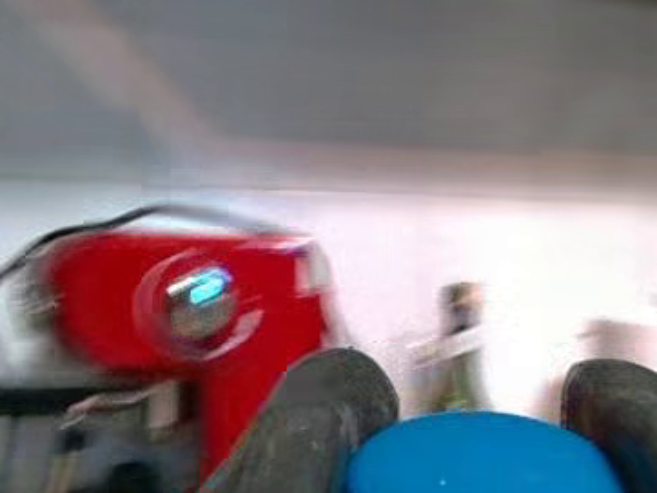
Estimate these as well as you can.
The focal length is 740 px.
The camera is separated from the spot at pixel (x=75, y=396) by 562 millimetres.
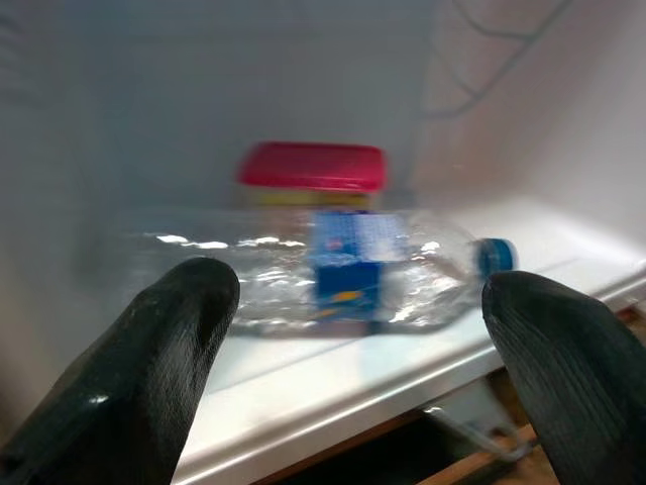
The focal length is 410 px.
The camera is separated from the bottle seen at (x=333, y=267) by 192 millimetres.
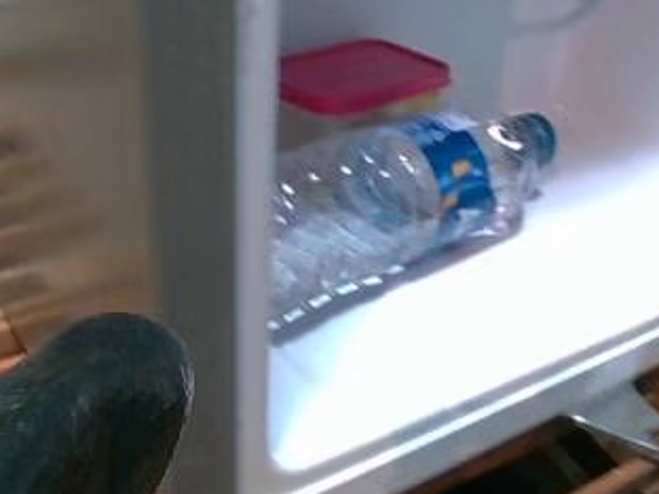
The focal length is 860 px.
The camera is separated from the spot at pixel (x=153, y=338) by 93 millimetres.
